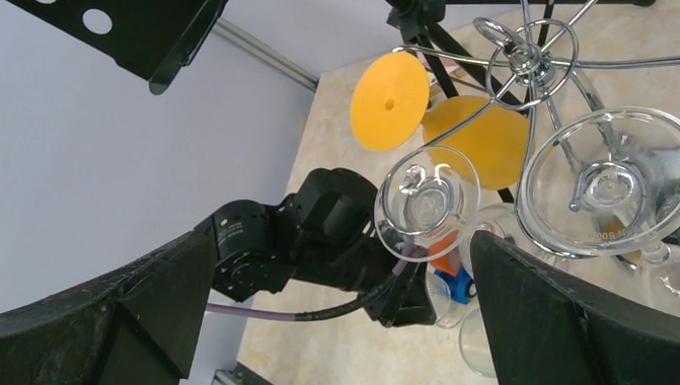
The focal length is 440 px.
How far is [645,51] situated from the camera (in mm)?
519

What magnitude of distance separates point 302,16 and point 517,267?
2.875 ft

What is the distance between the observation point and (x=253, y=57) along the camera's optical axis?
1.048 metres

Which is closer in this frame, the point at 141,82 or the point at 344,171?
the point at 344,171

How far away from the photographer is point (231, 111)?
1018mm

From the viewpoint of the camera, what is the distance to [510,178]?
0.394m

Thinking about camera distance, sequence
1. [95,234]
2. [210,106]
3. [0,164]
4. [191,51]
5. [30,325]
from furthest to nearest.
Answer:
[210,106] > [95,234] > [0,164] > [191,51] > [30,325]

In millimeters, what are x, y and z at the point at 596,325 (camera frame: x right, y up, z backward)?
(44, -23, -75)

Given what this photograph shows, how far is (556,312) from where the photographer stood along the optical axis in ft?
0.289

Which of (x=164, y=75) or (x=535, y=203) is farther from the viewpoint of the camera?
(x=164, y=75)

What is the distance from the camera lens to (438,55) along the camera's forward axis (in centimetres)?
45.2

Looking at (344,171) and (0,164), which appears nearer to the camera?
(344,171)

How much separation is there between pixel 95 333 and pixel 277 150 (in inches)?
40.45

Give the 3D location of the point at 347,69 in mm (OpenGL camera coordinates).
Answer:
(17, 289, -1018)

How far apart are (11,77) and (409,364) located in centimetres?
81.5

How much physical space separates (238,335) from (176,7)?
0.821 meters

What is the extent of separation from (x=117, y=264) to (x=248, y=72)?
51.2cm

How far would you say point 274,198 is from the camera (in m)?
1.089

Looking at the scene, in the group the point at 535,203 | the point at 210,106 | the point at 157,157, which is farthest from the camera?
the point at 210,106

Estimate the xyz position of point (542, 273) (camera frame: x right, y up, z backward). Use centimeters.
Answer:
(4.8, -1.9, -10.3)

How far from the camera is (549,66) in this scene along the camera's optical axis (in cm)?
24.7

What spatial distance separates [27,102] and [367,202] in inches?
27.88

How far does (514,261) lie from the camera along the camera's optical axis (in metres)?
0.111
